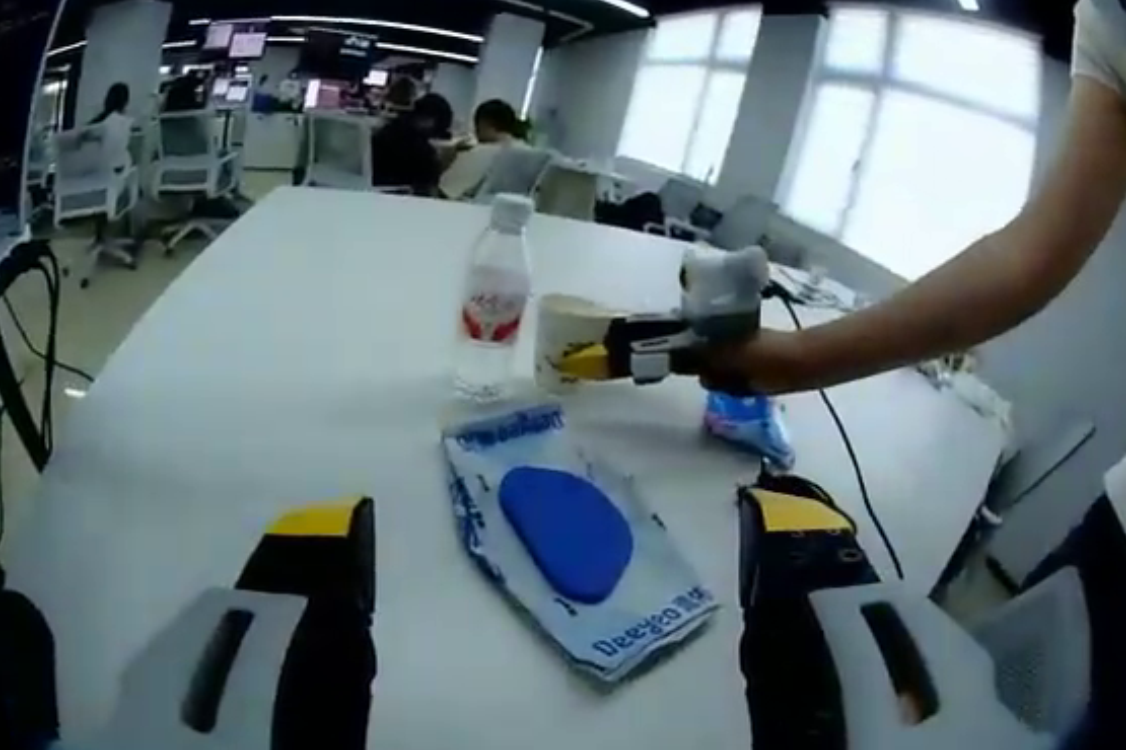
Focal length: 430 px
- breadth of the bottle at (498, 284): 48 millimetres.
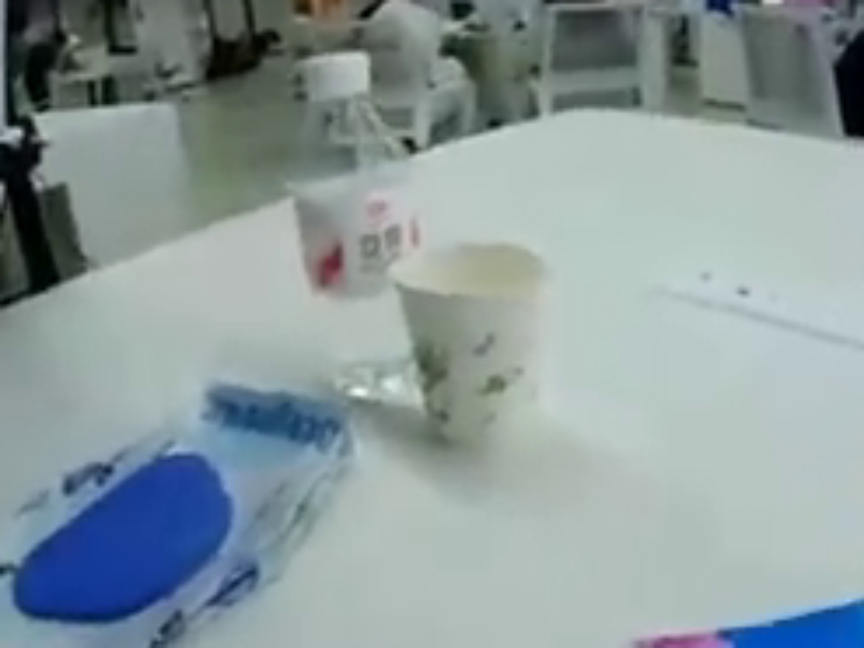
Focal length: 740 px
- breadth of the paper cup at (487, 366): 53 millimetres.
